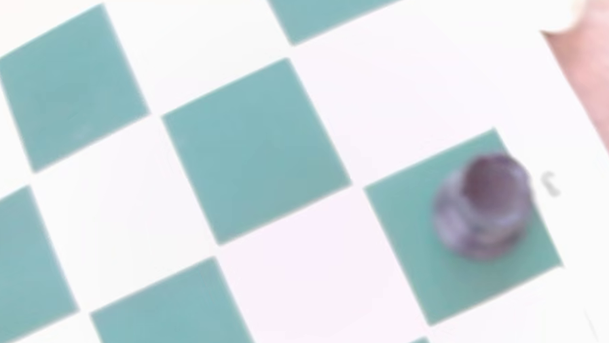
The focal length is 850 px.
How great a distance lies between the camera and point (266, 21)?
213 mm

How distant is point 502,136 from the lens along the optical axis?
20.1cm

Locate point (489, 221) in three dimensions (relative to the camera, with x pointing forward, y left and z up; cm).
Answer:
(16.6, -3.7, -1.0)

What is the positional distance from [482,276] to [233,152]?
67 mm

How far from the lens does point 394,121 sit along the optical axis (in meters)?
0.204

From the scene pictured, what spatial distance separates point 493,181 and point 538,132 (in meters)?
0.039

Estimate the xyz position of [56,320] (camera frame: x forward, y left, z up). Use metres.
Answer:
(0.201, 0.063, -0.037)

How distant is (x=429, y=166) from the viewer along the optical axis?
0.661 ft

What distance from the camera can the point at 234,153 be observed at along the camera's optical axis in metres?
0.206

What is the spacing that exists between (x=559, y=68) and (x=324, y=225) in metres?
0.072

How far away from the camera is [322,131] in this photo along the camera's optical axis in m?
0.205

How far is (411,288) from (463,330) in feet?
0.052

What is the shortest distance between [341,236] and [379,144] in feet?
0.080

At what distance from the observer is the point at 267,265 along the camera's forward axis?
20.0 cm

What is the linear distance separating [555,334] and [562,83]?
6.3 cm

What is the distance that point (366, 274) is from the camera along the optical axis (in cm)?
19.7

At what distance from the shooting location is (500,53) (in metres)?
0.206

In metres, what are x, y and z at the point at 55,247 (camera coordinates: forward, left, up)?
(0.205, 0.063, -0.018)
